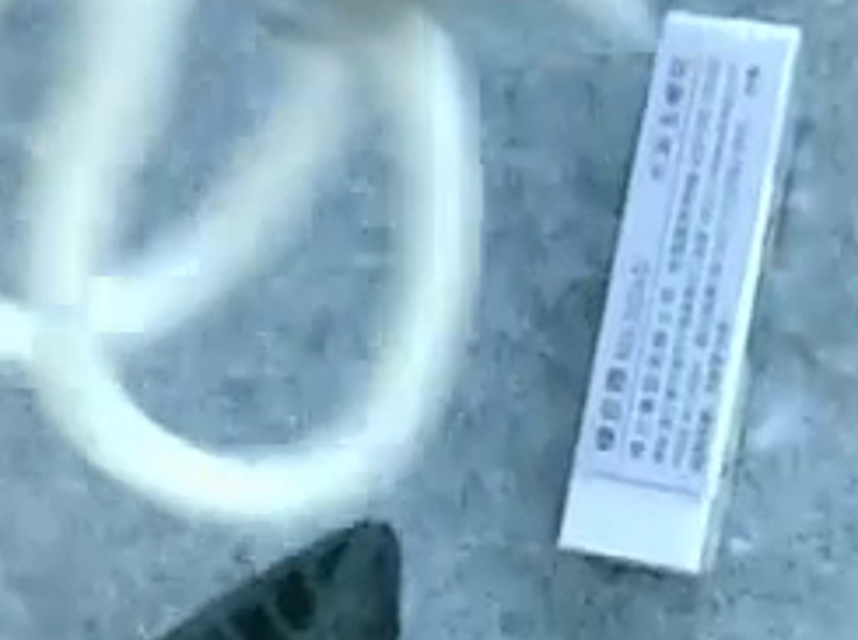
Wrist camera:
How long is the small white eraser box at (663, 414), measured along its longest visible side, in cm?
6.1 cm

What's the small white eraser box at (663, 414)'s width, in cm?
1.6 cm

